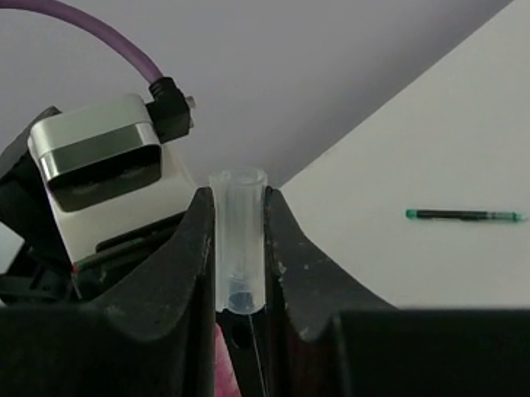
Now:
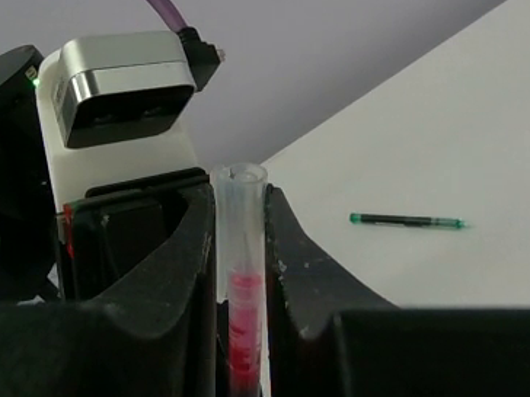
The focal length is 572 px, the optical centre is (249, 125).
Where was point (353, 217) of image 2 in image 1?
[409, 213]
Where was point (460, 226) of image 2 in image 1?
[517, 219]
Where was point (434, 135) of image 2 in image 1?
[486, 122]
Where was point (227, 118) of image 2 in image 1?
[278, 116]
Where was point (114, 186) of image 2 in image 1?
moved
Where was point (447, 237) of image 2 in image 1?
[504, 231]
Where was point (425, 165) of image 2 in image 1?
[478, 154]
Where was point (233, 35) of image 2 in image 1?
[276, 36]
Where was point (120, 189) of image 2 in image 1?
moved
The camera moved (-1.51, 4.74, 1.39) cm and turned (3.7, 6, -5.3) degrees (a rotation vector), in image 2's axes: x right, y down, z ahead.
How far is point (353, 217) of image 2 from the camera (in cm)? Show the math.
Match in image 1: (409, 213)
Lens distortion: small
With the camera's turn undone = (409, 213) rotated by (-3.7, -6, 5.3) degrees = (337, 260)
Shift in y = 260 - 217 = 43 px
Pixels from centre = 260 - 125 = 135 px
Depth = (focal length * move down - pixels from centre * move ahead) / shift = (572 * 4.74 - 135 * 1.39) / 43 = (2711.28 - 187.65) / 43 = 2523.63 / 43 = 58.7 cm
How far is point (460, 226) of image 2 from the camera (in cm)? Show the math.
Match in image 1: (517, 219)
Lens distortion: small
With the camera's turn undone = (517, 219) rotated by (-3.7, -6, 5.3) degrees = (439, 274)
Shift in y = 274 - 226 = 48 px
Pixels from centre = 274 - 125 = 149 px
Depth = (focal length * move down - pixels from centre * move ahead) / shift = (572 * 4.74 - 149 * 1.39) / 48 = (2711.28 - 207.11) / 48 = 2504.17 / 48 = 52.2 cm
